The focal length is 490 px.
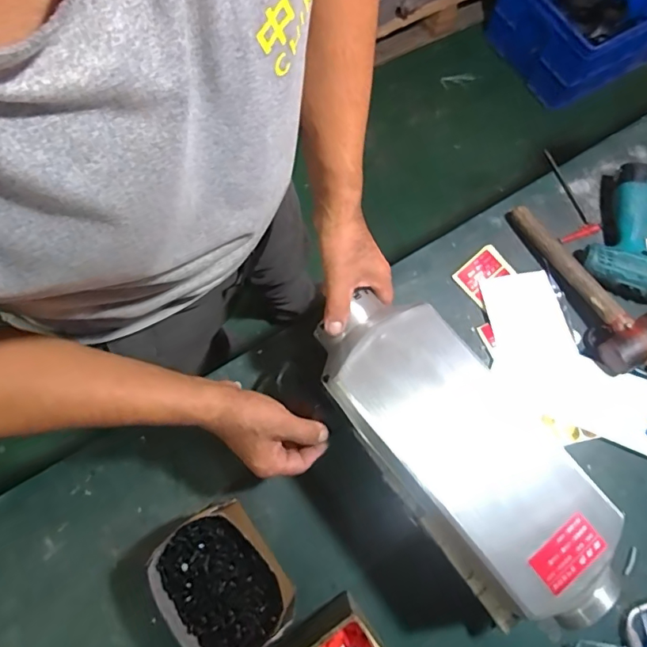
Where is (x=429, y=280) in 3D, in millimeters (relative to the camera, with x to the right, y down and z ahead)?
(157, -64, 710)

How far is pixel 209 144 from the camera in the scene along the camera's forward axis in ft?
0.929

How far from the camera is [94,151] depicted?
0.210 metres

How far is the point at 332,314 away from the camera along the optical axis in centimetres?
50.8

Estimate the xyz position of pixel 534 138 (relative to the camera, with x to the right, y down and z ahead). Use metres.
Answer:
(0.687, -0.603, 1.533)

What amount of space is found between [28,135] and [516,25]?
71.93 inches

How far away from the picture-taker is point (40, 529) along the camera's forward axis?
2.011 feet

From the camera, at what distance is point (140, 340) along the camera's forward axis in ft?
1.838

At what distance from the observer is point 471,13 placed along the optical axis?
170.5 cm

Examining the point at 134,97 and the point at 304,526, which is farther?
the point at 304,526

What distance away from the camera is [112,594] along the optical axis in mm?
599

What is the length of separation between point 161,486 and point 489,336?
47.9cm

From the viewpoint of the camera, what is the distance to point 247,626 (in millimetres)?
538

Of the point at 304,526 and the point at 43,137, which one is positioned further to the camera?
the point at 304,526

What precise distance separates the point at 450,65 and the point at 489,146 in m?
0.382

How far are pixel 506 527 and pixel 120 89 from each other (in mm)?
447

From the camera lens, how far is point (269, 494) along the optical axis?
24.80 inches

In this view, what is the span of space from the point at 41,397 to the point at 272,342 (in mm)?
331

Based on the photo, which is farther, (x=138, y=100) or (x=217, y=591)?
(x=217, y=591)

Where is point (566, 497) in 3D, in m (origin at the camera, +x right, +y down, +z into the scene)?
(0.223, 0.159, 0.447)

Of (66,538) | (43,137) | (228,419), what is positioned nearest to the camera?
(43,137)

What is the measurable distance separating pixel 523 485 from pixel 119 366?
1.257ft

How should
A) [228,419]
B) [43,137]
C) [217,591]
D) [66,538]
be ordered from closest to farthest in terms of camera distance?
[43,137] → [228,419] → [217,591] → [66,538]
